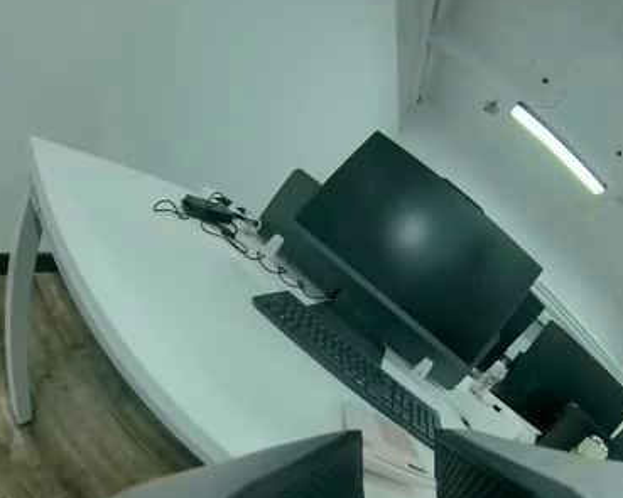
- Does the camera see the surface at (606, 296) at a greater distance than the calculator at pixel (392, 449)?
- Yes
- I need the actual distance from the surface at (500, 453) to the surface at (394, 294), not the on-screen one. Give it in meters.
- ~0.481 m
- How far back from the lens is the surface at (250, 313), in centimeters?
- Maybe 40.2 cm.
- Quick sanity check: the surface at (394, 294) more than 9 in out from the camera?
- Yes
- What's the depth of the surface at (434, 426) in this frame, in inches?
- I'd say 13.6 in.
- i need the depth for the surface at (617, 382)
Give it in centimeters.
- 42.5 cm or so.
